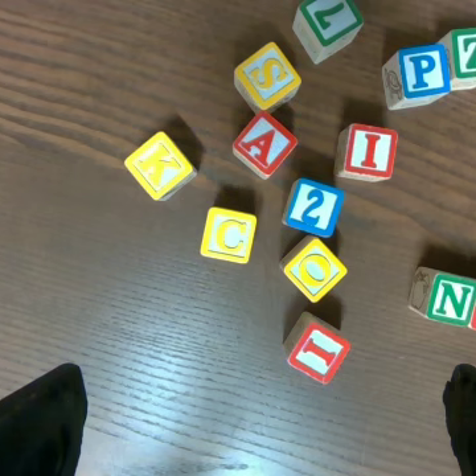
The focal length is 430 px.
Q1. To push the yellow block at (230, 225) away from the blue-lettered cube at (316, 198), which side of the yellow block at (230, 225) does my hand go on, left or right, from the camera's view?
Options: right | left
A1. right

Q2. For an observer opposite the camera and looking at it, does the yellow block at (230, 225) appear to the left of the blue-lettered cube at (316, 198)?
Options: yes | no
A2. no

